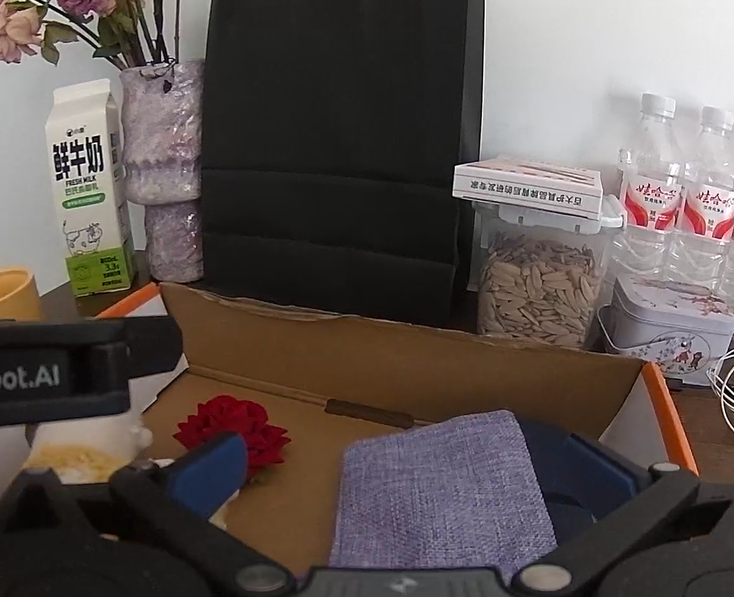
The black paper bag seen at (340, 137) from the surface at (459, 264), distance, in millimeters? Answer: 146 mm.
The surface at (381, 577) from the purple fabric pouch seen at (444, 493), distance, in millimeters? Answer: 160 mm.
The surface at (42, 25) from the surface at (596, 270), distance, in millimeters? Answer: 605 mm.
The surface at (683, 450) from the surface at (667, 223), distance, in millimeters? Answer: 281 mm.
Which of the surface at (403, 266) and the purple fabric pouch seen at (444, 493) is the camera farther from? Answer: The surface at (403, 266).
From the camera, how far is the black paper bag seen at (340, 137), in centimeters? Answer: 39.0 cm.
